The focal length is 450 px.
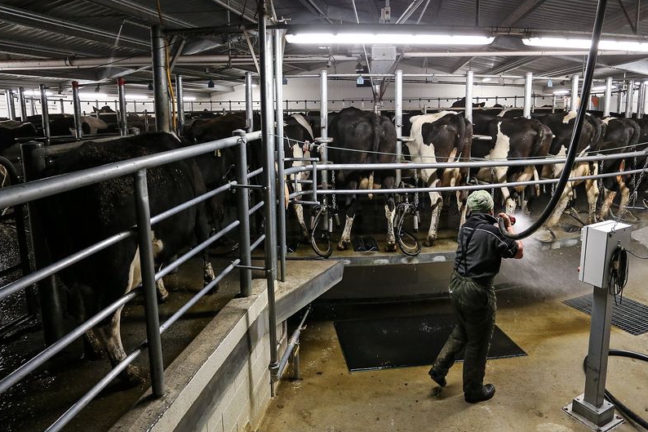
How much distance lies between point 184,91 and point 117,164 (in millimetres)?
19052

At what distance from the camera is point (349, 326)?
5.33m

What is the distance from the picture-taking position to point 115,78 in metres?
9.66

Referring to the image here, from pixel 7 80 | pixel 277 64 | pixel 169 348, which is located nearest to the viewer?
pixel 169 348

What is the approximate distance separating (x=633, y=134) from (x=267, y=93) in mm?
8296

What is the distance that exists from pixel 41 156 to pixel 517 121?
6.54 m

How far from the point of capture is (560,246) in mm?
6064

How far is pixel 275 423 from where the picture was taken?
3506mm

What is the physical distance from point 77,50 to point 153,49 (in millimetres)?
6452

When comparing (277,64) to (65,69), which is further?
(65,69)

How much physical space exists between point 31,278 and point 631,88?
41.3 feet

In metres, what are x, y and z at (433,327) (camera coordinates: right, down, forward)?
(1.27, 1.28, 5.22)

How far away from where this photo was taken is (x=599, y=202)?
31.1 feet

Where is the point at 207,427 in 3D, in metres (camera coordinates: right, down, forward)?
(-0.66, 1.20, 2.60)

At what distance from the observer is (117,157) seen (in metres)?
2.79

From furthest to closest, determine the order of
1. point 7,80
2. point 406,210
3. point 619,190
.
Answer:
point 7,80 > point 619,190 > point 406,210

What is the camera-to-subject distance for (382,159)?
662 centimetres

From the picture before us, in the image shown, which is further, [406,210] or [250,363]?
[406,210]

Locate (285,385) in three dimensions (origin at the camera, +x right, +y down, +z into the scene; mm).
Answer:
(-344, 1511, 4054)

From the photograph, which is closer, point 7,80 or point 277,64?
point 277,64

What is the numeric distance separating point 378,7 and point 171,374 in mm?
9479

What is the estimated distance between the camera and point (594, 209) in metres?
7.33

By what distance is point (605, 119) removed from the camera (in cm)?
850
